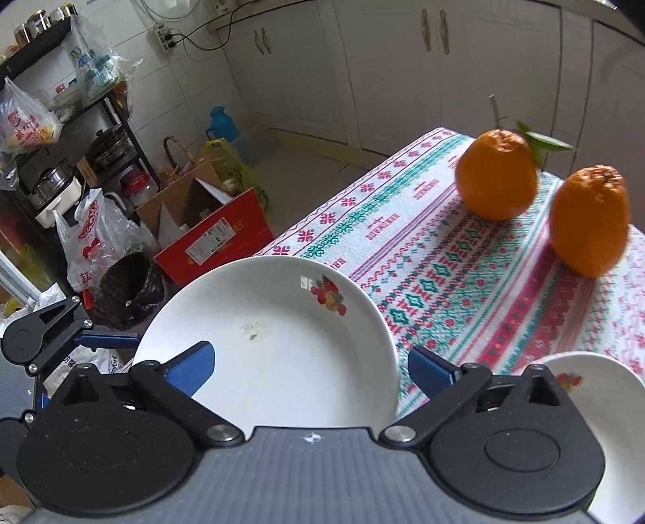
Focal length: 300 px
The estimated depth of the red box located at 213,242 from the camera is seven hundred forty-one millimetres.
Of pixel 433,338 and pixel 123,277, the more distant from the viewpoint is pixel 123,277.
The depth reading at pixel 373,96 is nine hundred sixty millimetres.
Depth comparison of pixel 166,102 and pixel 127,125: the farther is pixel 166,102.
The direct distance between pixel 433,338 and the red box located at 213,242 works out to six hundred sixty millimetres.
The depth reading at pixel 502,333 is one hundred seventy-seven millimetres.
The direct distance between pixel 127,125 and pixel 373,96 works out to nine hundred eighty-four millimetres.
